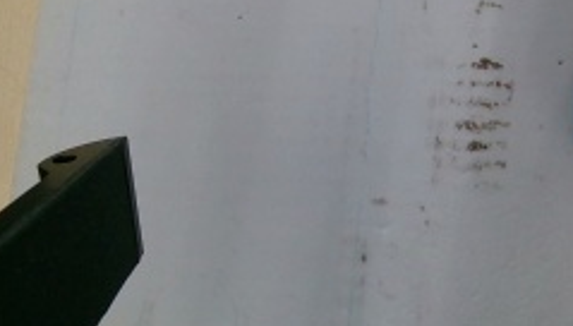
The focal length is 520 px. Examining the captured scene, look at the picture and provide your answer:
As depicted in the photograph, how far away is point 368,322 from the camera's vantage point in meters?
0.283

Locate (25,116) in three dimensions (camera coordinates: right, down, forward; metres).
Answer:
(-0.154, -0.028, 0.324)

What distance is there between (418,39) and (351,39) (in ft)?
0.123

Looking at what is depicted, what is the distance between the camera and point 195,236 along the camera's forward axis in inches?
11.87

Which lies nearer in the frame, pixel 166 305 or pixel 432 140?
pixel 432 140

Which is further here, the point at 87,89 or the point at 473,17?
the point at 87,89

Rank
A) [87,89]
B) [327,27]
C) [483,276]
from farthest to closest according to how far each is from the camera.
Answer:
[87,89] > [327,27] > [483,276]

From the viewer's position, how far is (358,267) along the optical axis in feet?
0.934

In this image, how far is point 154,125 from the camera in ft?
1.012

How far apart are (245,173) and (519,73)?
0.162m

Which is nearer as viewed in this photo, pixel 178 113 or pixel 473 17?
pixel 473 17

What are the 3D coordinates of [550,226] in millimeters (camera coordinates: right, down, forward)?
(141, 34, 267)

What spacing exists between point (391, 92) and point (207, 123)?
10.6 centimetres

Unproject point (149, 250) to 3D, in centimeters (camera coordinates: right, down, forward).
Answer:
(-7.6, 4.9, 30.6)

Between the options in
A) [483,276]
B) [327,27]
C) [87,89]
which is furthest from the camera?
[87,89]

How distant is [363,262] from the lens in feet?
0.932

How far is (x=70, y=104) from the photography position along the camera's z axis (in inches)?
12.54

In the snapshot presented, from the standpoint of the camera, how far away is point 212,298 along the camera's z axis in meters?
0.298

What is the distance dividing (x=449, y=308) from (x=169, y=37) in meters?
0.220

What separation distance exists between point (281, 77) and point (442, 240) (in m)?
0.127

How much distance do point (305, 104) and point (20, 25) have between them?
0.200 metres

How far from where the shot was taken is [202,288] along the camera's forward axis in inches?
11.79

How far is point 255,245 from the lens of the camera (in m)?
0.295
